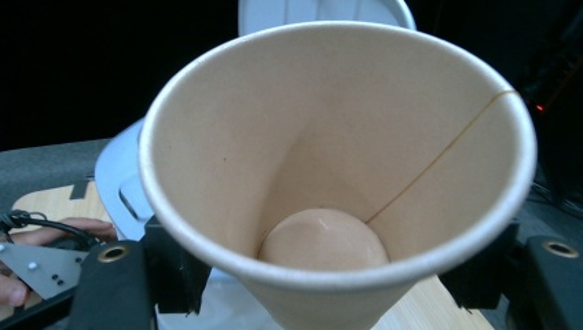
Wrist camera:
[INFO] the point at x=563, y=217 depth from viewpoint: 141.4 centimeters
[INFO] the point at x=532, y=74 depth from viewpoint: 136.8 centimeters
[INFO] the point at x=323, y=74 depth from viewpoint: 9.5 centimeters
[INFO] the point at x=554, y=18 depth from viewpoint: 112.4 centimeters
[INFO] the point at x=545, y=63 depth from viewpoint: 136.0 centimeters
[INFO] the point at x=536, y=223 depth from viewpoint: 137.4 centimeters
